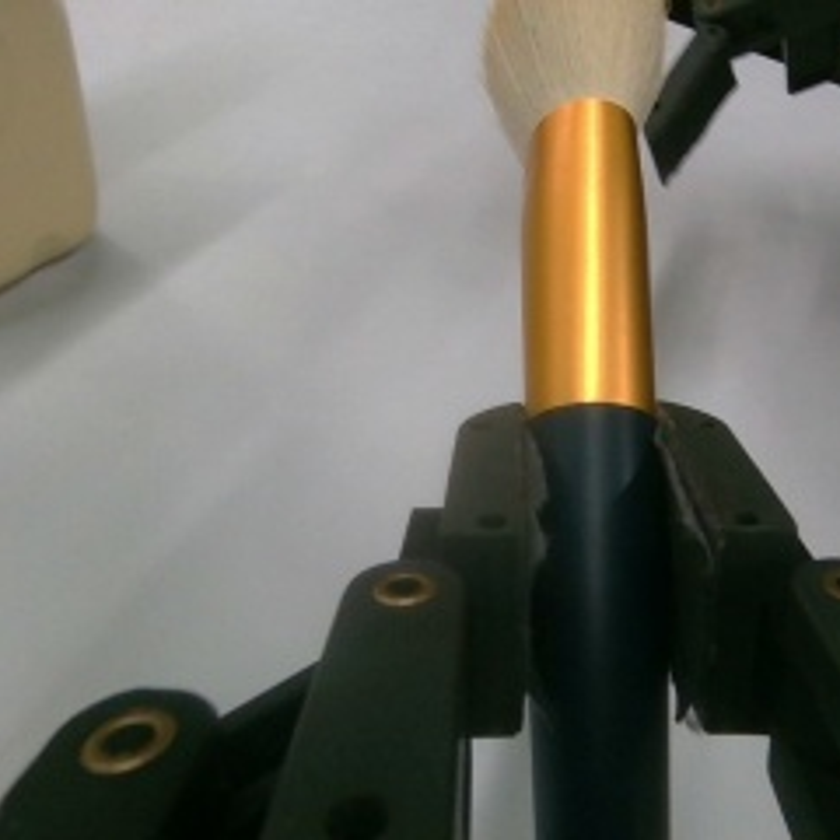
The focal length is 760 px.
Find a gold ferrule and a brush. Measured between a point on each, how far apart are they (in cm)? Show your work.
Gold ferrule: at (589, 334), depth ≈ 8.5 cm
Brush: at (572, 54), depth ≈ 9.5 cm
Offset in the image plane ≈ 3.6 cm
Depth offset = 9.5 - 8.5 = 1.0 cm
Distance = sqrt(offset in the image plane^2 + depth offset^2) = sqrt(3.6^2 + 1.0^2) = 3.7 cm
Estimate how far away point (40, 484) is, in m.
0.176
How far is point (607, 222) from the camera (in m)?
0.089
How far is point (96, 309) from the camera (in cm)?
21.7
